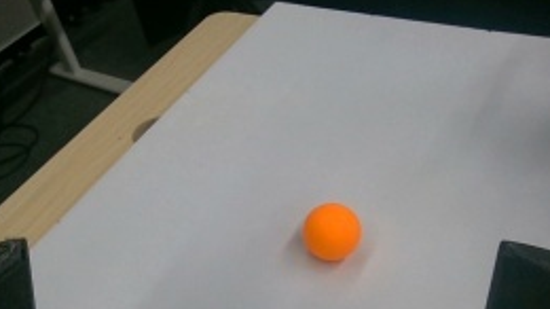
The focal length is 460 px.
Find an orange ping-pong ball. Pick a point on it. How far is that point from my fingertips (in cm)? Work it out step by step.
Where the fingertips would meet: pixel (256, 254), depth ~ 11.4 cm
Orange ping-pong ball: pixel (331, 229), depth ~ 31.3 cm
Forward = object depth - fingertip depth = 31.3 - 11.4 = 19.9 cm
Right of the fingertips ~ 6.7 cm
Down from the fingertips ~ -0.4 cm
Distance = sqrt(forward**2 + right**2 + down**2) = sqrt(19.9**2 + 6.7**2 + (-0.4)**2) = 21.0 cm
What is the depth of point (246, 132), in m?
0.451
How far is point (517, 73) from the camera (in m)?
0.432
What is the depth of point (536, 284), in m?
0.071
